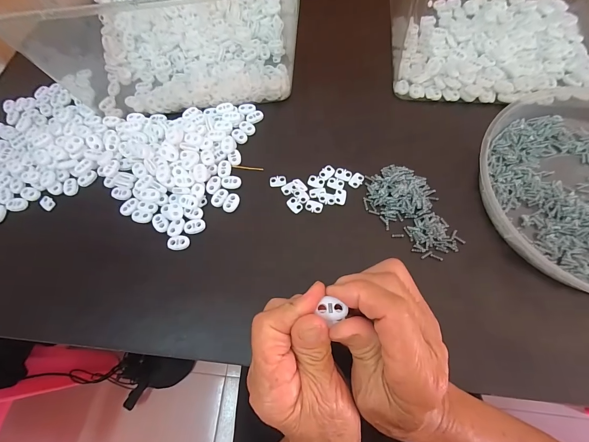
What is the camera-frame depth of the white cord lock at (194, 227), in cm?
31.7
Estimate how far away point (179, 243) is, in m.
0.308
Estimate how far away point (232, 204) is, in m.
0.324
